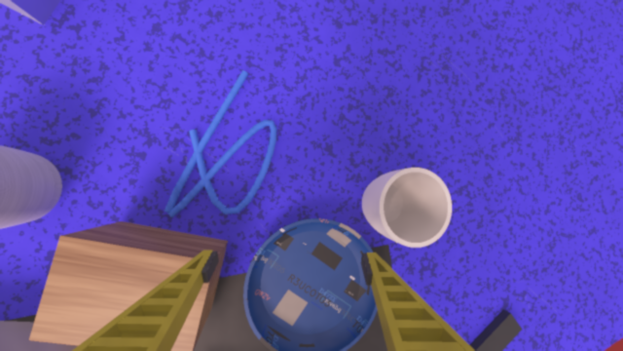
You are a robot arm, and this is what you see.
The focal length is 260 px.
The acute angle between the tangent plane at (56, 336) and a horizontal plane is 0°.
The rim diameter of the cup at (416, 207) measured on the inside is 0.04 m.
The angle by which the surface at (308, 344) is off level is 50°.
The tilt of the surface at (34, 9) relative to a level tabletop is 90°.
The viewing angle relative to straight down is 11°.
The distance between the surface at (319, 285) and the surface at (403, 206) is 0.09 m.
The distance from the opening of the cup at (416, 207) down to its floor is 0.04 m.
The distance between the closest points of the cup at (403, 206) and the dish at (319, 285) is 0.01 m.
